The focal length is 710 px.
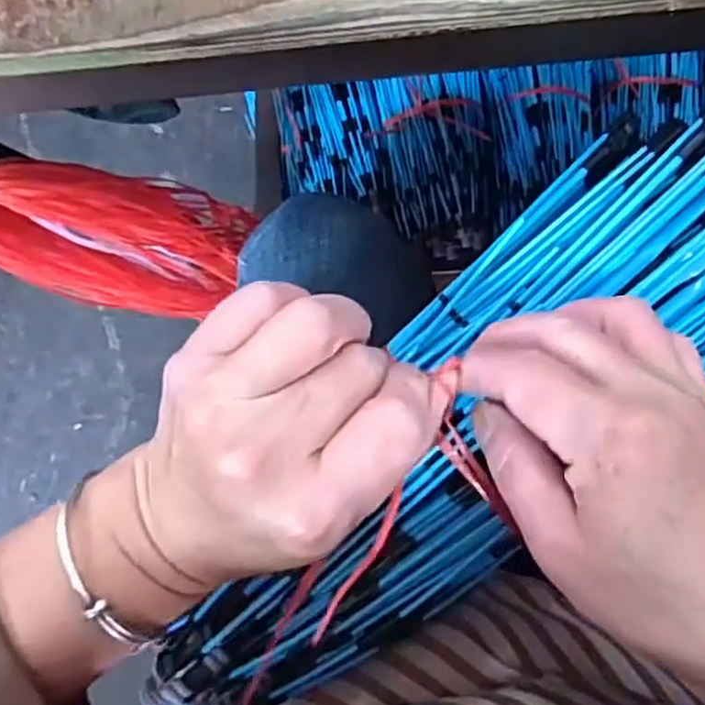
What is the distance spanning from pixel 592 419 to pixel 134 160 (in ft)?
3.791

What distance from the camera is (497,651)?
11.91 inches

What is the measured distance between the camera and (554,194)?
0.293 metres

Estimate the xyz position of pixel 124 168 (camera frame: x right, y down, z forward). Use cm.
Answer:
(-36.6, -30.7, 122.4)

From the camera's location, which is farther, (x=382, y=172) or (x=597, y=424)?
(x=382, y=172)

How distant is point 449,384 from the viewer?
0.233 metres

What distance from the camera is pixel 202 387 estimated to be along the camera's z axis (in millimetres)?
209

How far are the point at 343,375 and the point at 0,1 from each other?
0.721 ft

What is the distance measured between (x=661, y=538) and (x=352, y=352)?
0.100 metres

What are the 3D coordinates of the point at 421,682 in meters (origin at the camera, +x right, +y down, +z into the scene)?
(0.031, 0.139, 0.308)

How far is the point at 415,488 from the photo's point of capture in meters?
0.261

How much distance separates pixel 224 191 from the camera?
3.962ft

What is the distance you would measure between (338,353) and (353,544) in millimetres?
87

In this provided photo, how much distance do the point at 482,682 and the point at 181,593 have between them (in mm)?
135

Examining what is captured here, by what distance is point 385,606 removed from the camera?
27.7cm

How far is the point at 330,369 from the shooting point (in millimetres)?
209

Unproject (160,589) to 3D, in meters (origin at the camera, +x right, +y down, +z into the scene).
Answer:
(-0.059, 0.075, 0.241)

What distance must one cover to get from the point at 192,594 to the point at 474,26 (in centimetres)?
22.3

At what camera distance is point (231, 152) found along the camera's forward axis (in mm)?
1184
